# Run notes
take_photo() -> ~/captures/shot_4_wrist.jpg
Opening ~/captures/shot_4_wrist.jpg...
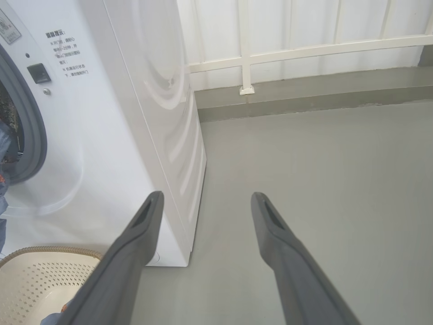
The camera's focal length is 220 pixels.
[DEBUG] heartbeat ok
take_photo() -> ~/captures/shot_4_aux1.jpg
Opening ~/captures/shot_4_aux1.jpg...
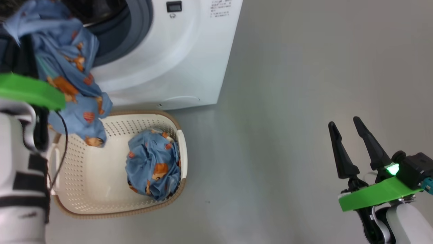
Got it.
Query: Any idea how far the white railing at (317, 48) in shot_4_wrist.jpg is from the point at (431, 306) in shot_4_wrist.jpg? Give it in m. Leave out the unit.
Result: 1.016
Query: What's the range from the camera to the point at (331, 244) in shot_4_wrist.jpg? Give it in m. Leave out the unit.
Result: 0.530
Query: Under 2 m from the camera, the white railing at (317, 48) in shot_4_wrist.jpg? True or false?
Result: true
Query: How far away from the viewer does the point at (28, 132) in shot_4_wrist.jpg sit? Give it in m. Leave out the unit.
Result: 0.312
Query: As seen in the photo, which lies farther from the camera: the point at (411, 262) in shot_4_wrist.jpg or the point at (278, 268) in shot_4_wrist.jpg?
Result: point at (411, 262) in shot_4_wrist.jpg
